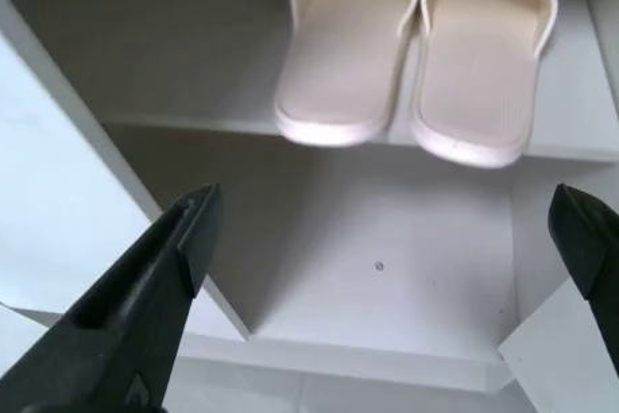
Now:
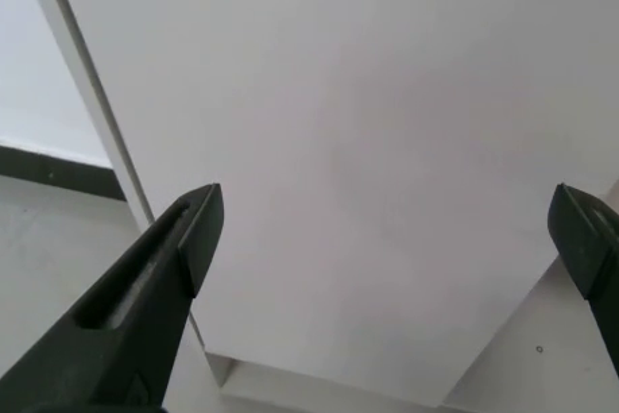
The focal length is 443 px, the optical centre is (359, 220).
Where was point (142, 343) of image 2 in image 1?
on the gripper
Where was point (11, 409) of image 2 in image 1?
on the gripper
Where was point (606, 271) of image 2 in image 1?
on the gripper
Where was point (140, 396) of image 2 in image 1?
on the gripper
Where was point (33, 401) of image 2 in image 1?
on the gripper
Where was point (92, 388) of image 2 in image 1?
on the gripper
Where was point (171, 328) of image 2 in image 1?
on the gripper
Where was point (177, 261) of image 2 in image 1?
on the gripper
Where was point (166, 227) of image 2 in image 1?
on the gripper
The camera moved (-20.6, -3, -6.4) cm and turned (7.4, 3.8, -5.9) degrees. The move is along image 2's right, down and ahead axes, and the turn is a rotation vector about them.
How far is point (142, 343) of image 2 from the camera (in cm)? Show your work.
In image 1: it moves with the camera, so can't triangulate
Depth ≈ 7.7 cm
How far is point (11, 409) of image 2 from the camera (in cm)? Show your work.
In image 1: it moves with the camera, so can't triangulate
Depth ≈ 6.0 cm
